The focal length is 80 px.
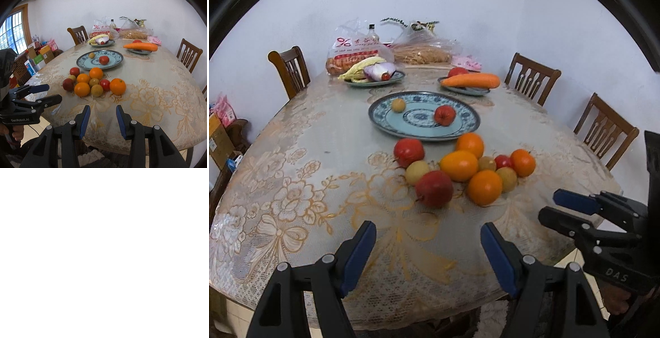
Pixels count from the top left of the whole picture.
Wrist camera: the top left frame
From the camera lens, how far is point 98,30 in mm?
603

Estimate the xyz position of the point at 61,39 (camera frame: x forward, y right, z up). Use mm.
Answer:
(1319, -919, 1026)

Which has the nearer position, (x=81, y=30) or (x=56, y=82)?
(x=56, y=82)

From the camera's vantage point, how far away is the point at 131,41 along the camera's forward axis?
561mm

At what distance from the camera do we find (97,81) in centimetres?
18.2

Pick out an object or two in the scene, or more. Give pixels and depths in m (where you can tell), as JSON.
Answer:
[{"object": "small yellow fruit", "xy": [92, 55], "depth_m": 0.301}, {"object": "red apple", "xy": [104, 60], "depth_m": 0.247}, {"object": "blue patterned plate", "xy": [116, 61]}, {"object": "carrot", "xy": [141, 46], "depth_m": 0.321}]

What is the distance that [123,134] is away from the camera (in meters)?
0.070

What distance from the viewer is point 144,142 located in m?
0.049

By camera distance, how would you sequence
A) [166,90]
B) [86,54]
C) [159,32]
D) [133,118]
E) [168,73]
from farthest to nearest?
[159,32] > [86,54] > [168,73] > [166,90] > [133,118]

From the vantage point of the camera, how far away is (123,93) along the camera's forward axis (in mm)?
176

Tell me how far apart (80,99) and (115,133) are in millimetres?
106

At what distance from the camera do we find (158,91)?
168mm

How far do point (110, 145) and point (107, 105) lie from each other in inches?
3.07

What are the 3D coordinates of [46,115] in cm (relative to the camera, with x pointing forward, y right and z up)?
(14.3, -13.4, -6.7)

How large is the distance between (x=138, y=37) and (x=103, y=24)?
1.198 ft

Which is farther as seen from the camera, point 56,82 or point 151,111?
point 56,82

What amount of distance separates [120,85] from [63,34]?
5.743 ft

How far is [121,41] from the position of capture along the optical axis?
1.789 ft
